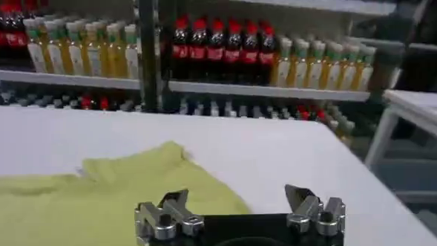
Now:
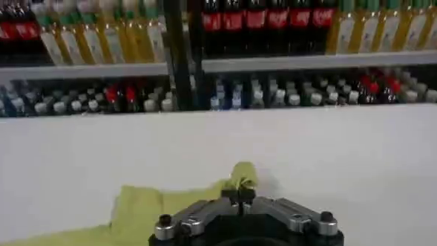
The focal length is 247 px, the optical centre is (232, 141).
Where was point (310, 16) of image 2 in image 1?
[257, 56]
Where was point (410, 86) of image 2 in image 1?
[334, 116]
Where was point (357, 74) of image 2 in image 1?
[297, 104]
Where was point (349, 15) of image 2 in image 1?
[286, 58]
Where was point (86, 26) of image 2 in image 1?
[71, 42]
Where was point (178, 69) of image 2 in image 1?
[148, 85]
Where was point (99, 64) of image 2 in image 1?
[78, 75]
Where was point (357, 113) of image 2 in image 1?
[264, 122]
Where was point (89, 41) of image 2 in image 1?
[72, 55]
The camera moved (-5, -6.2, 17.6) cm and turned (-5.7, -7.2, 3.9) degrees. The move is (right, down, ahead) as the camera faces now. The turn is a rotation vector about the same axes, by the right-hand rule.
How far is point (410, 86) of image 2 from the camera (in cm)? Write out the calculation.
Same point in image 1: (334, 116)
Lens distortion: small
Without the rotation = (334, 116) rotated by (5.7, 7.2, -3.9) degrees = (372, 80)
Parallax in x = 372 - 410 = -38 px
Pixels from centre = 372 - 232 = 140 px
Depth = (focal length * move right - pixels from centre * move ahead) / parallax = (247 * (-5) - 140 * 17.6) / (-38) = (-1235 - 2464) / (-38) = -3699 / (-38) = 97.3 cm
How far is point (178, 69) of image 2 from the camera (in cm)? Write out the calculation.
Same point in image 1: (148, 85)
Lens distortion: small
Without the rotation = (148, 85) rotated by (5.7, 7.2, -3.9) degrees = (175, 66)
Parallax in x = 175 - 178 = -3 px, too small to triangulate
Depth by eye: about 76.8 cm
